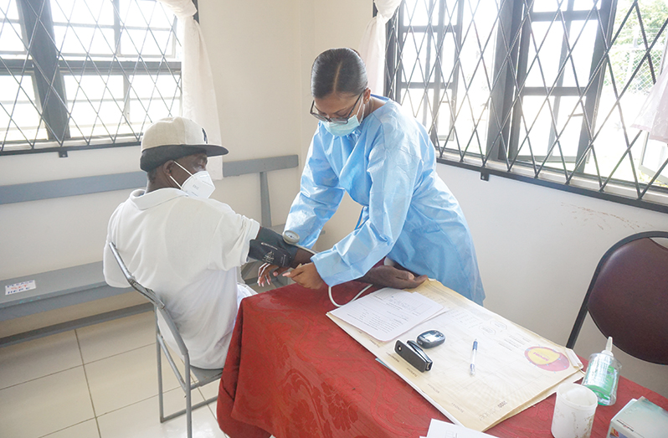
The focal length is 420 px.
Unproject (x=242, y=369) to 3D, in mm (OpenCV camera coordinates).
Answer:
(-266, 437, 1213)

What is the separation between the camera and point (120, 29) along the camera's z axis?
8.04 feet

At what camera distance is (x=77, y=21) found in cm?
234

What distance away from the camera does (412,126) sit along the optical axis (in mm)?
1265

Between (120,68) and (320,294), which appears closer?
(320,294)

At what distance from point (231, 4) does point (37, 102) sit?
1.28 metres

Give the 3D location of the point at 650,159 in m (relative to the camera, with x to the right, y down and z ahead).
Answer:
(1.16, -0.22, 1.53)

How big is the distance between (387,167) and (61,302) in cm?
195

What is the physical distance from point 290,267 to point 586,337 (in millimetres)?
1270

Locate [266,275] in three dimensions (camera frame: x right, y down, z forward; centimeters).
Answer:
(-24, 20, 149)

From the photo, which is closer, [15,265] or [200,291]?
[200,291]

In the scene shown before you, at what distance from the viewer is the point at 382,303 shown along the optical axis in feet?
3.86

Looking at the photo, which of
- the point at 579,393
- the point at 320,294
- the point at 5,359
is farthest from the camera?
the point at 5,359

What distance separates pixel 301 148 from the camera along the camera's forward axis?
10.5 feet

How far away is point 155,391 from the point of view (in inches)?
78.5

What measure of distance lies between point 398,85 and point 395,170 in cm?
159

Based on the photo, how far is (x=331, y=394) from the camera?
0.89 metres

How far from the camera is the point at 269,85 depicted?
2.96m

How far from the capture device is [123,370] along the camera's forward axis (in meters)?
2.14

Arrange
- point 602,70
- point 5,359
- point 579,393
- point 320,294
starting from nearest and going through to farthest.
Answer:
1. point 579,393
2. point 320,294
3. point 602,70
4. point 5,359

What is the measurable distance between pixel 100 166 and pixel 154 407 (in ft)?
4.66

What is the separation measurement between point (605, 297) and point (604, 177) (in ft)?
1.74
